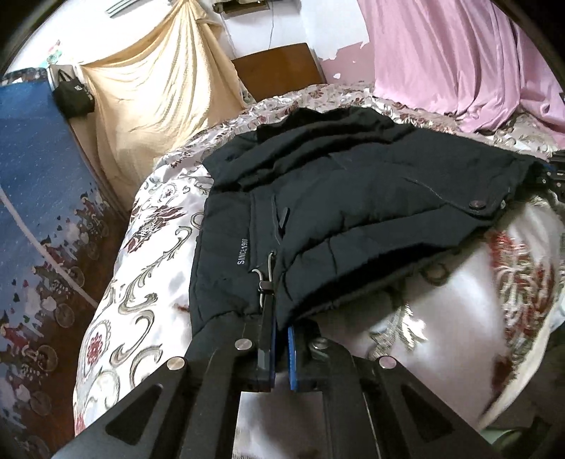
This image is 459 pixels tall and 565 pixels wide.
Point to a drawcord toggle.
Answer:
(266, 284)

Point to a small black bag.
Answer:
[74, 97]

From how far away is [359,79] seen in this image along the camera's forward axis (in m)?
1.191

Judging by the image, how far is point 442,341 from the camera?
3.54 inches

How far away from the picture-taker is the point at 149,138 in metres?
1.060

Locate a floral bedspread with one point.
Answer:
[141,290]

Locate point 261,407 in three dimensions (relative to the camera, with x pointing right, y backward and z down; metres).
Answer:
(-0.009, -0.091, 0.085)

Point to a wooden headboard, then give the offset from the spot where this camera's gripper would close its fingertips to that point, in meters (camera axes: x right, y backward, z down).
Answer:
(279, 69), offset (0.007, -1.298, -1.566)

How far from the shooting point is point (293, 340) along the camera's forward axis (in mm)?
82

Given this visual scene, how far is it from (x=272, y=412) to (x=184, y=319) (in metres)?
0.106

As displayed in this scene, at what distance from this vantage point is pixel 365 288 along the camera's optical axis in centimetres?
10.4

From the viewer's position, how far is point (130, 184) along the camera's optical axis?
117.3 centimetres

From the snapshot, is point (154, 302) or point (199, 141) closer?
point (154, 302)

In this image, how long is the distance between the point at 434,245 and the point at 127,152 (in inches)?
59.68

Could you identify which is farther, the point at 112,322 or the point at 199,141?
the point at 199,141

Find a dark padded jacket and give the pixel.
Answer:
(339, 198)

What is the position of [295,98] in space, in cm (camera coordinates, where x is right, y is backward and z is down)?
(11.7, -129.9, -105.9)

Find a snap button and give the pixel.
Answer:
(477, 204)

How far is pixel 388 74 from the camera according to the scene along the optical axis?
2.368 feet

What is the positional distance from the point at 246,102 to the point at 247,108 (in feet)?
0.340

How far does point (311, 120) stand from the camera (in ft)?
1.454

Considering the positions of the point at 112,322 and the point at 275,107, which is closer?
the point at 112,322
